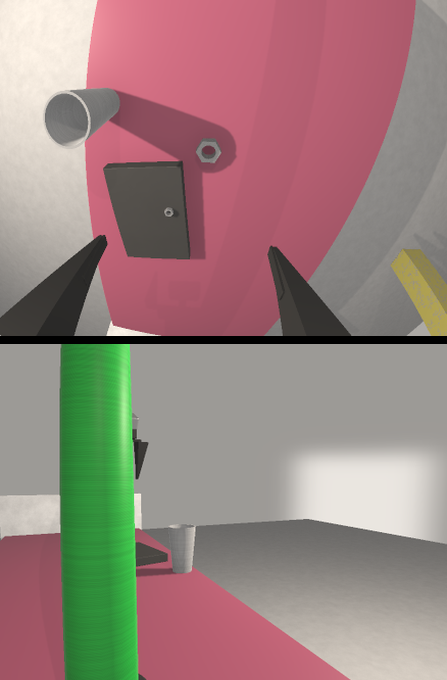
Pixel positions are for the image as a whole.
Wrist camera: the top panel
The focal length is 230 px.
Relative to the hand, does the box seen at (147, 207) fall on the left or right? left
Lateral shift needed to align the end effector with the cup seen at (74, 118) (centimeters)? left 17
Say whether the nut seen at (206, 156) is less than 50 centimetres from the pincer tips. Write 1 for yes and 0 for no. 1
